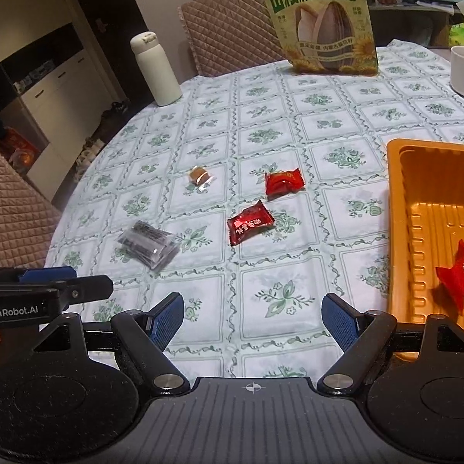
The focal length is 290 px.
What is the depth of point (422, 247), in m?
0.250
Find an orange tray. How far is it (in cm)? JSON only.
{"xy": [450, 194], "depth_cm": 26.1}
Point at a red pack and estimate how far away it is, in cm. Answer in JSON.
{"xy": [254, 217], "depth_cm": 31.3}
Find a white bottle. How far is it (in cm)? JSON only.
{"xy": [151, 58], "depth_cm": 53.2}
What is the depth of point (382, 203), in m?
0.297
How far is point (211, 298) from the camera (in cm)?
28.0
